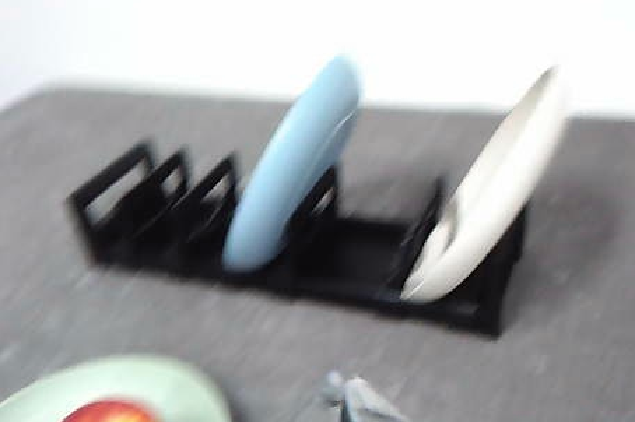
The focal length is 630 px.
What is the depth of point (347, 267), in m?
0.577
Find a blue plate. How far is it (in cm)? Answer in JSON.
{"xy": [304, 147], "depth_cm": 44.4}
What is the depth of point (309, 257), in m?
0.581
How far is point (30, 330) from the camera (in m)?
0.561
